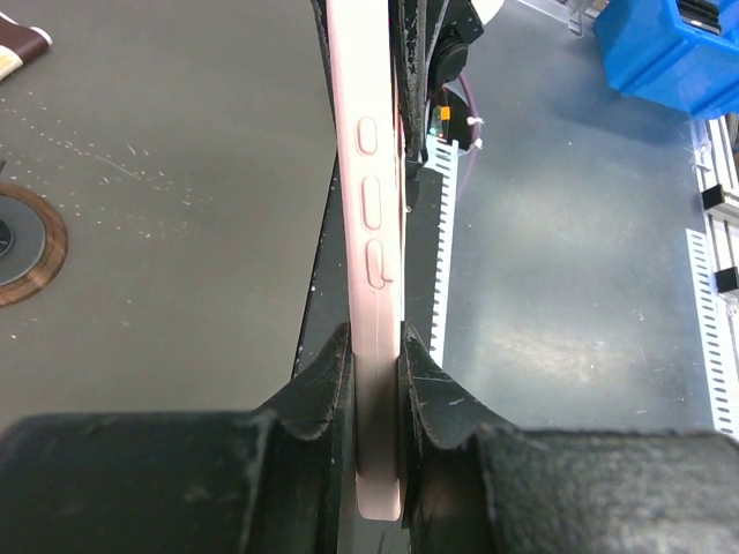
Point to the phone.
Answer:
(373, 264)

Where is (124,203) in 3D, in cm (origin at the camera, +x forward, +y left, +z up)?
(35.7, 20.1, 5.9)

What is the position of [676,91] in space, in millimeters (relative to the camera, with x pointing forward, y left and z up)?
(632, -426, 264)

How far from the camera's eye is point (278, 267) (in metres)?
0.39

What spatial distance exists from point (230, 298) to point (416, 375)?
0.29 m

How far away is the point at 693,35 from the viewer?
20.60 inches

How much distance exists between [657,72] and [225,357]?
0.64 m

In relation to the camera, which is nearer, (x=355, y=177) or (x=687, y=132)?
(x=355, y=177)

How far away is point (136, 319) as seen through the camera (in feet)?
1.09

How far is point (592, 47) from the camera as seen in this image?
0.65 metres

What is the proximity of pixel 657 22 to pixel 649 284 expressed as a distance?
0.33 m

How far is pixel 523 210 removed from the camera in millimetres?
499

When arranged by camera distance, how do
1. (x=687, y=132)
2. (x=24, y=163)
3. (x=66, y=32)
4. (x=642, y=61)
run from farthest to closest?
(x=687, y=132)
(x=642, y=61)
(x=66, y=32)
(x=24, y=163)

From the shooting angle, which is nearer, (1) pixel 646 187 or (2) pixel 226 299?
(2) pixel 226 299

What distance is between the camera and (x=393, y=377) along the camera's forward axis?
0.364ft

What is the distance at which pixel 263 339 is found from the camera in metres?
0.36

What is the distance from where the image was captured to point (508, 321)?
1.459ft

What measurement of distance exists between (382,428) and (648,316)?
50.6cm
